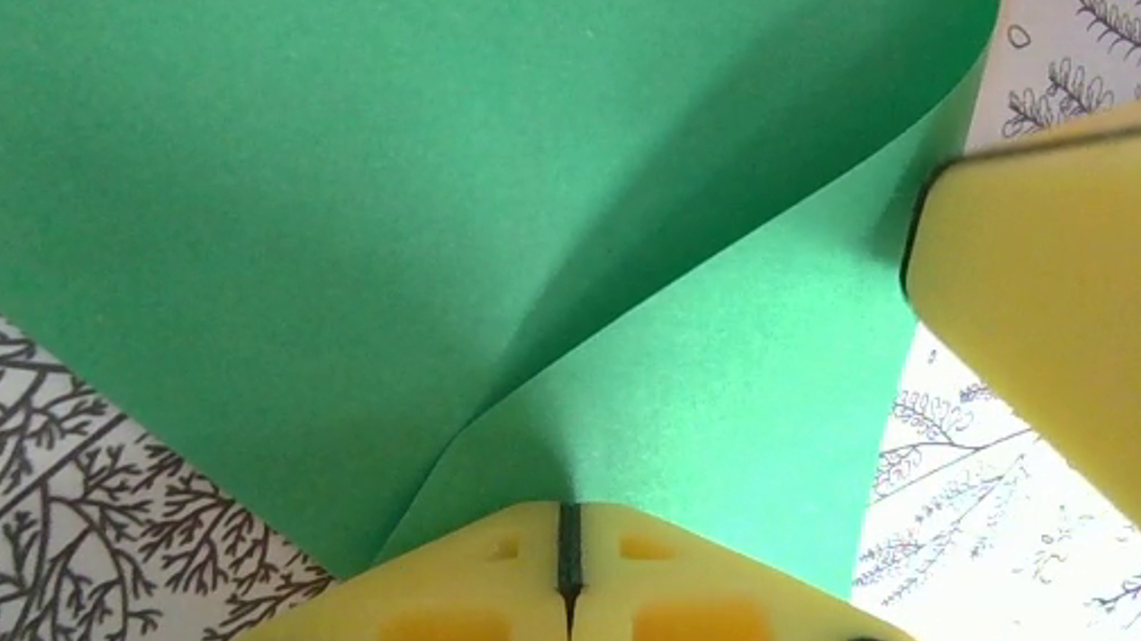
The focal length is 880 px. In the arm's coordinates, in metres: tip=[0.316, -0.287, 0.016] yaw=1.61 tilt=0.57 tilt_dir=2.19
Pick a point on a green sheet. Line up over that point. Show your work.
Green sheet: at (380, 64)
Spot straight below the gripper: (563, 541)
Error right in the picture ≈ -0.018 m
Error up in the picture ≈ 0.051 m
Picture right, in the arm's axes = (cos(yaw), sin(yaw)) = (cos(1.61), sin(1.61)) = (-0.039, 0.999)
Picture up, in the arm's axes = (-sin(yaw), cos(yaw)) = (-0.999, -0.039)
Move = error right × picture right + error up × picture up = -0.018 × (-0.039, 0.999) + 0.051 × (-0.999, -0.039) = (-0.050, -0.020) m
Goal = tip + move = (0.316, -0.287) + (-0.050, -0.020) = (0.266, -0.307) m
Length of the move = √((-0.050)² + (-0.020)²) = 0.054 m
Lined up to begin with (within 0.02 m)? 0.054 ≥ 0.02, so no
